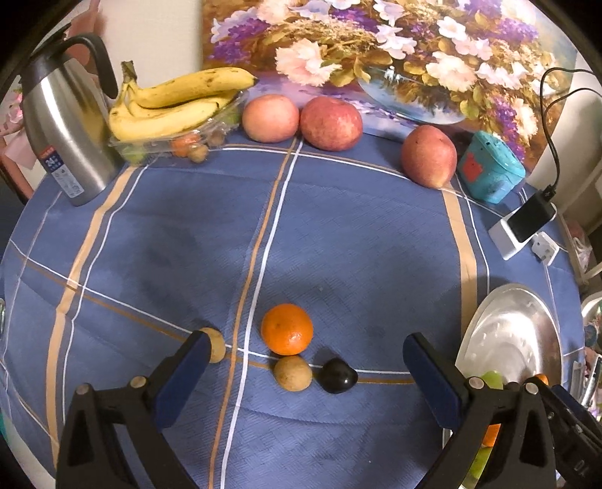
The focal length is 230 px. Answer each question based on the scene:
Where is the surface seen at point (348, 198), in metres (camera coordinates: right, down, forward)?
(0.046, -0.068, 0.229)

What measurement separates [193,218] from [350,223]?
0.155 m

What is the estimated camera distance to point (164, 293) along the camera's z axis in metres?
0.174

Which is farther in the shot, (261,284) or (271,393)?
(261,284)

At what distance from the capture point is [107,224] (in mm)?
198

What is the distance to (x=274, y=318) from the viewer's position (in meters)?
0.149

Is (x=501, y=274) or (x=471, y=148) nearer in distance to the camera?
(x=501, y=274)

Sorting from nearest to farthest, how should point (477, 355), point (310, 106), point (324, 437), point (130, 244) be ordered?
point (324, 437) < point (477, 355) < point (130, 244) < point (310, 106)

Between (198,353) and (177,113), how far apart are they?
0.256 m

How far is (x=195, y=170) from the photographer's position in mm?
237

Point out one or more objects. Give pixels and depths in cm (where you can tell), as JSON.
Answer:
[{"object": "teal box", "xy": [489, 171], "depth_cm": 21.4}, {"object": "dark plum", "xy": [337, 375], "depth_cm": 14.4}, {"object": "steel kettle", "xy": [63, 124]}, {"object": "clear tray", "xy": [171, 146]}, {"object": "small brown fruit", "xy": [292, 373], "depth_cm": 14.1}]

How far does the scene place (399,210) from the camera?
228mm

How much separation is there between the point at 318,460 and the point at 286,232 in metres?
0.197

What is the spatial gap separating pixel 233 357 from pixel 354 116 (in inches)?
10.88

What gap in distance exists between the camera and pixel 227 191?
0.737ft

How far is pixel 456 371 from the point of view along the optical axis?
69mm

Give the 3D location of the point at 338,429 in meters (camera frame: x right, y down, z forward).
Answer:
(0.025, 0.124, 0.139)

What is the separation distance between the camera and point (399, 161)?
26.9 centimetres
